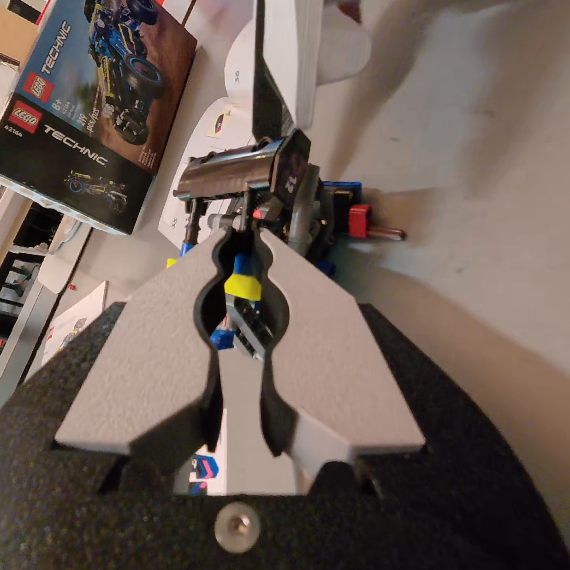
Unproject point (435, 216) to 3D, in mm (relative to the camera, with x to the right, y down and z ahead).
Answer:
(61, -29, 165)

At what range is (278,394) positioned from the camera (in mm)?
74

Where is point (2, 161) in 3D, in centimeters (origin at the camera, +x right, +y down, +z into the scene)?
(-23.4, -10.1, 27.2)

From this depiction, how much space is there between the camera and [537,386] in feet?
0.41

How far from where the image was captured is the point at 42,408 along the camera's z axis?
6.5cm

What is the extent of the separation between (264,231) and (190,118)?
304 millimetres

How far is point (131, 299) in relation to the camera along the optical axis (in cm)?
9.3

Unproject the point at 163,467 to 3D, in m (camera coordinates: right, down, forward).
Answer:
(-0.023, 0.034, 0.068)

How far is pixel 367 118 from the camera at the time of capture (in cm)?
20.8

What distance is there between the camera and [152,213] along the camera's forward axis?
0.35m

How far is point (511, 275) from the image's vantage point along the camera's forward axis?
140mm

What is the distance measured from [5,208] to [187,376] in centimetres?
40.5

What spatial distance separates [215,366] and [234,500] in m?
0.03

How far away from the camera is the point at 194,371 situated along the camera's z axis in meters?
0.08

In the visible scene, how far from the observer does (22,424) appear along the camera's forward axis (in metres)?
0.06
